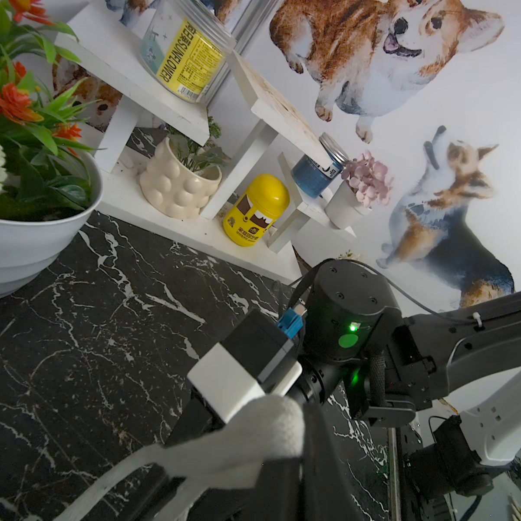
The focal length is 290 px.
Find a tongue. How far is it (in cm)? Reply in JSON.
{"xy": [391, 44], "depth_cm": 58.3}
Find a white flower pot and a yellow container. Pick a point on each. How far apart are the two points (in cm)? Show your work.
White flower pot: pixel (177, 190), depth ≈ 41.7 cm
Yellow container: pixel (261, 205), depth ≈ 48.5 cm
Offset in the image plane ≈ 11.0 cm
Depth offset = 48.5 − 41.7 = 6.8 cm
Total distance = √(offset in the image plane² + depth offset²) = √(11.0² + 6.8²) = 12.9 cm
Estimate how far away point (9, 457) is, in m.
0.199
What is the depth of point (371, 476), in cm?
43.6
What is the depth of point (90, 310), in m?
0.296
